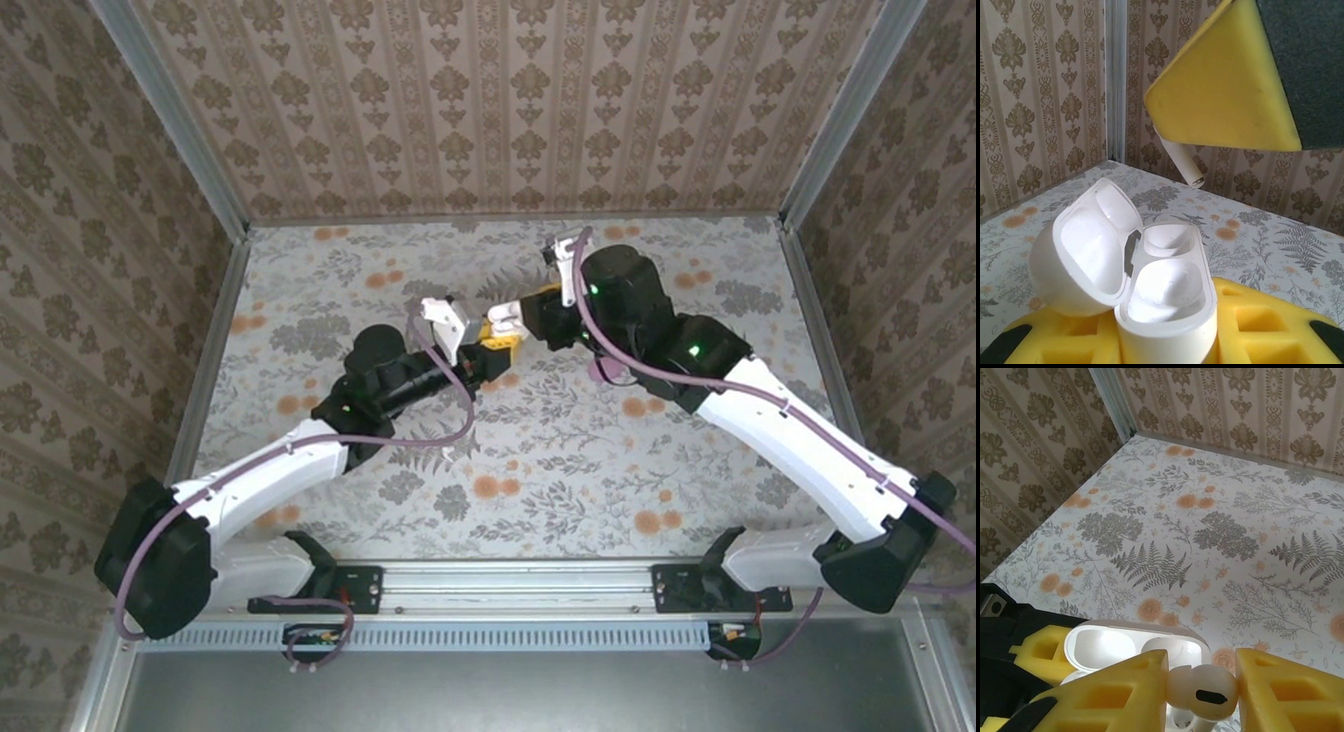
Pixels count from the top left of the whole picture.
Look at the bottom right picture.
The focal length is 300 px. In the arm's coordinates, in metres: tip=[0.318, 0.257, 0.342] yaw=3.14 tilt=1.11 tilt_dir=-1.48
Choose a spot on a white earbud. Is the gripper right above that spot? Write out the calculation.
White earbud: pixel (1200, 690)
Where the gripper would land: (1202, 662)
Error right in the picture ≈ 0.001 m
Error up in the picture ≈ -0.010 m
Picture right, in the arm's axes = (cos(yaw), sin(yaw)) = (cos(3.14), sin(3.14)) = (-1.000, 0.002)
Picture up, in the arm's axes = (-sin(yaw), cos(yaw)) = (-0.002, -1.000)
Move = error right · picture right + error up · picture up = 0.001 · (-1.000, 0.002) + (-0.010) · (-0.002, -1.000) = (-0.001, 0.010) m
Goal = tip + move = (0.318, 0.257) + (-0.001, 0.010) = (0.317, 0.267) m
Distance to move = √((-0.001)² + 0.010²) = 0.010 m
Lined up (within 0.02 m)? 0.010 < 0.02, so yes
